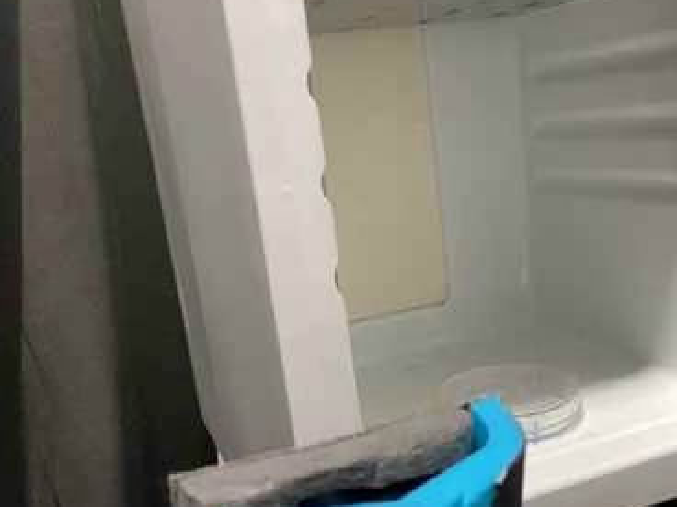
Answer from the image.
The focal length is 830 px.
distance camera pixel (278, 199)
around 0.357 m
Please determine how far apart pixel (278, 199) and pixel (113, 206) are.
around 0.493 m
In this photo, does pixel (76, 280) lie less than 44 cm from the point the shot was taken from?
nope
